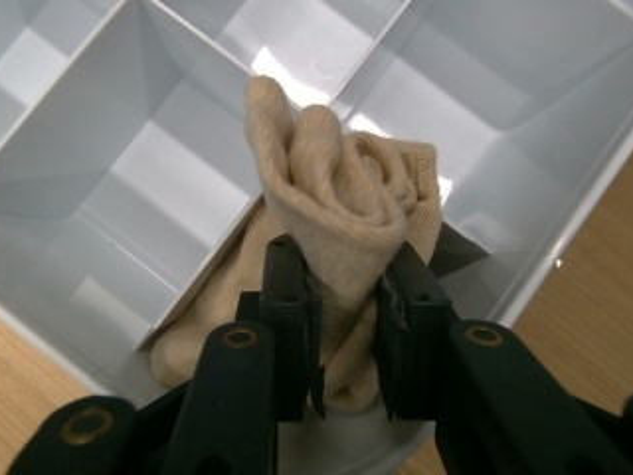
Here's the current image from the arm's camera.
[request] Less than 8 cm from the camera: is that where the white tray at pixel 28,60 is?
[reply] no
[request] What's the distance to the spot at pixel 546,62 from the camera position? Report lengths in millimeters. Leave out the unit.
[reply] 151
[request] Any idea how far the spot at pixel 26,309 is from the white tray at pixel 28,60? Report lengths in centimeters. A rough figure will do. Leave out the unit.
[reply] 12
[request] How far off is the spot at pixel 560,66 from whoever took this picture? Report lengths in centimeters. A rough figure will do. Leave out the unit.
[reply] 15
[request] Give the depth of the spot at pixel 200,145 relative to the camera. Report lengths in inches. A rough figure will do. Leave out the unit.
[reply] 7
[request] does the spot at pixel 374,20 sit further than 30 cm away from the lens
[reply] no
